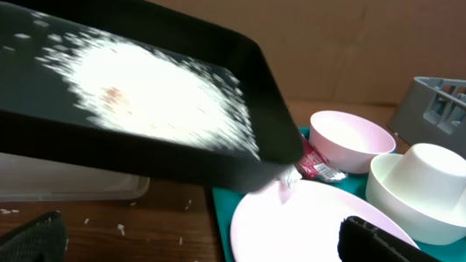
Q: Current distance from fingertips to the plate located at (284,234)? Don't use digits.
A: twenty-three centimetres
